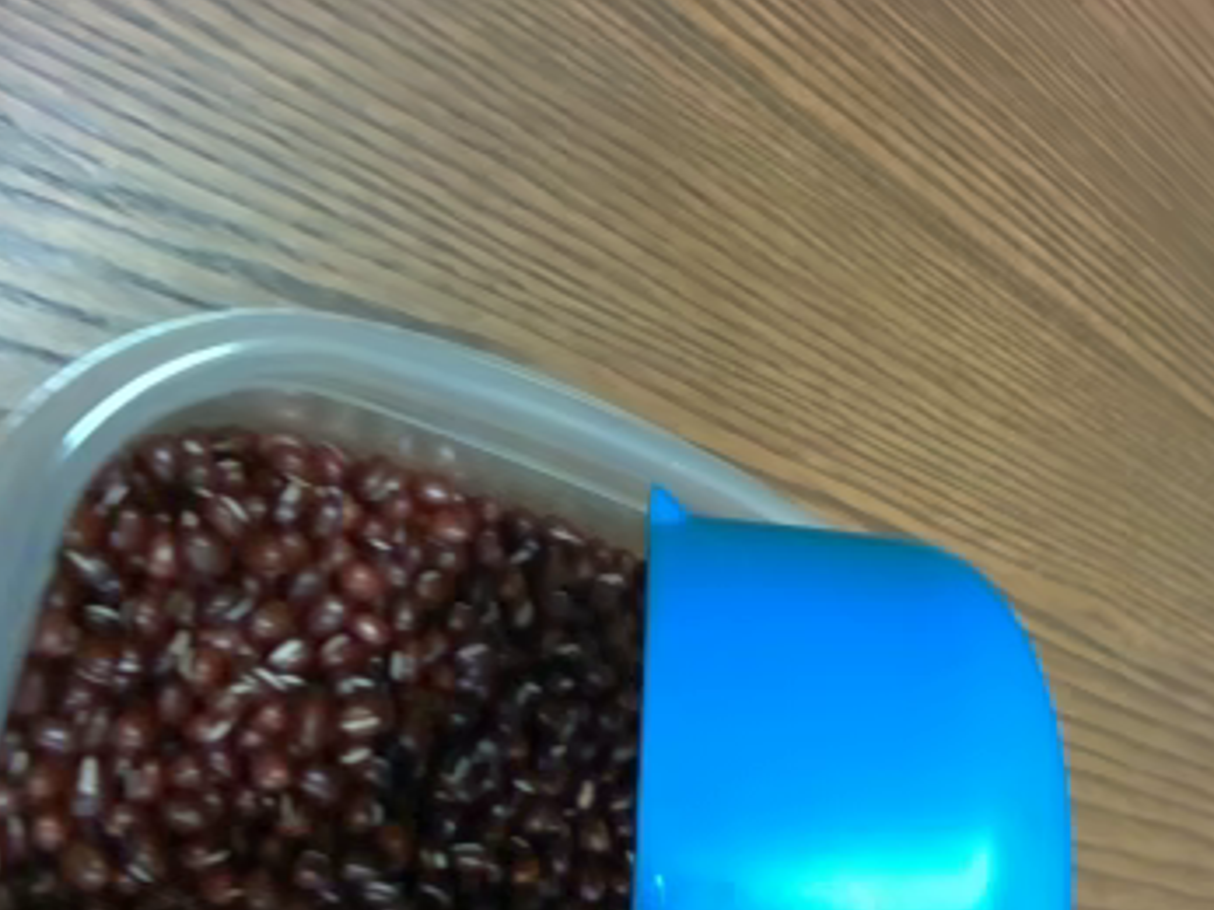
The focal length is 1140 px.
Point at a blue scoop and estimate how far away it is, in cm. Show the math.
Location: (855, 778)
Edges: (637, 831), (1067, 848)
Span in pixels = √((1067 - 637)² + (848 - 831)²) = 430 px
Real span ≈ 4.1 cm
Distance from the camera = focal length · real span / span in pixels = 1140 · 4.1 / 430 = 10.9 cm
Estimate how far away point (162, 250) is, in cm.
19.7
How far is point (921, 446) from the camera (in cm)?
30.8
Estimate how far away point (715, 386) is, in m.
0.267
